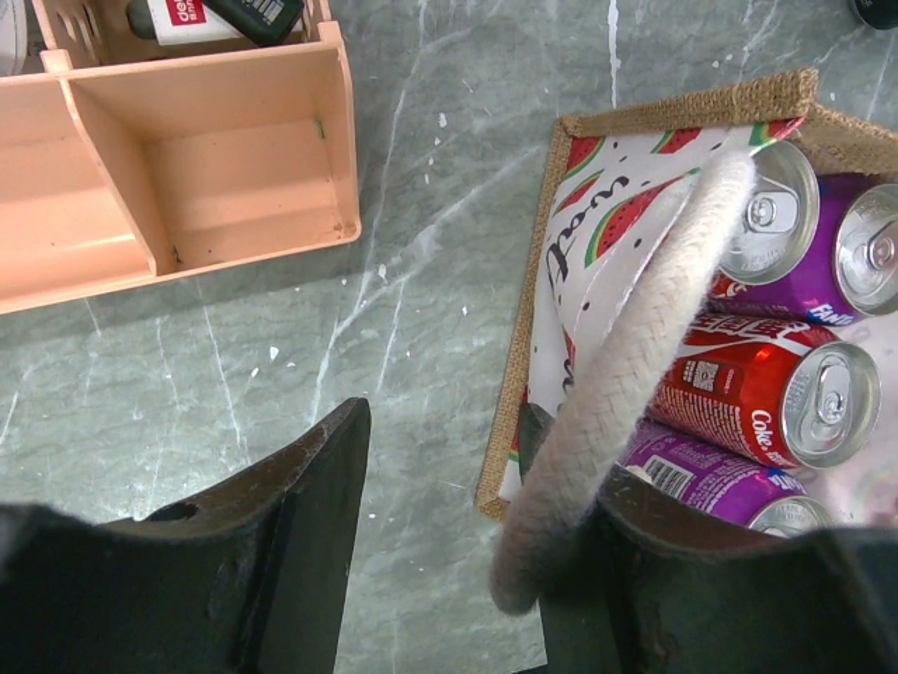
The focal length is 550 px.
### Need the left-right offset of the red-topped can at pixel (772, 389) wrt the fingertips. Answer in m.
0.130 meters to the right

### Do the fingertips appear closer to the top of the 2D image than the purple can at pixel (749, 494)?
yes

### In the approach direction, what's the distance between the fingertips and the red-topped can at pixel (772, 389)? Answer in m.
0.047 meters

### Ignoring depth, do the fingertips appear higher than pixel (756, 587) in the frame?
yes

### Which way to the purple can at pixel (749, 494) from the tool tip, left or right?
right

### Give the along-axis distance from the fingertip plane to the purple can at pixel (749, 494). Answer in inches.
0.7 inches

